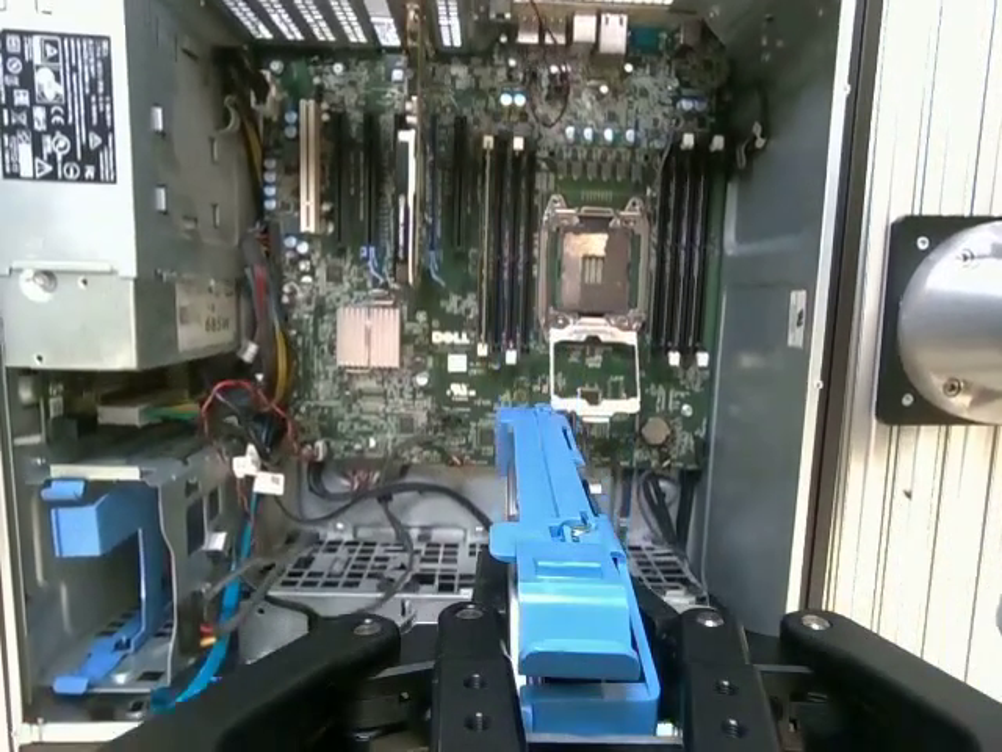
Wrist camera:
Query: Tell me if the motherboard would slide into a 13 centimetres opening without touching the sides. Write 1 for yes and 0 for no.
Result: 0
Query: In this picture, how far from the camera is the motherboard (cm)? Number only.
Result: 43.4
